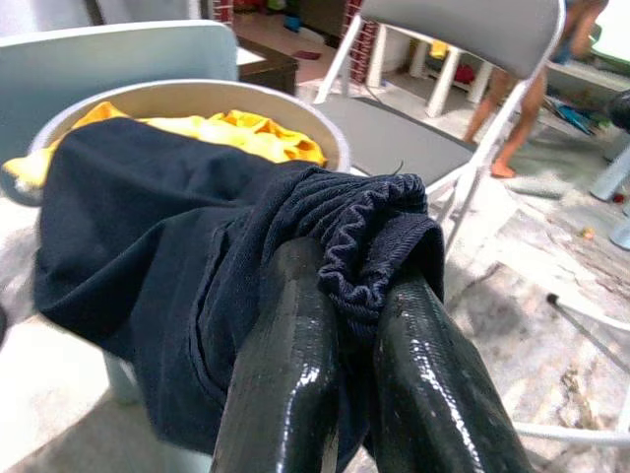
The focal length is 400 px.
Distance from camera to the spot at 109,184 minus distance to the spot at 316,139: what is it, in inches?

-11.0

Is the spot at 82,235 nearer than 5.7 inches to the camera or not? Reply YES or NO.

NO.

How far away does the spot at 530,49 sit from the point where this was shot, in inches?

29.9

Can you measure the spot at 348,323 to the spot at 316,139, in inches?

18.9

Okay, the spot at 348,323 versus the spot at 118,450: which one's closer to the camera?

spot at 348,323

